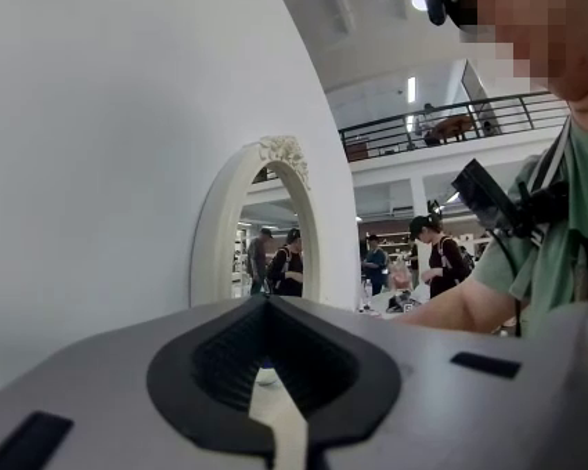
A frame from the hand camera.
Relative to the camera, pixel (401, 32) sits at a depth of 3133 millimetres.
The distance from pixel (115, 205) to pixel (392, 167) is 4033 millimetres.
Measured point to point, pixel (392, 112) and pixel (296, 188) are 6823 millimetres apart.
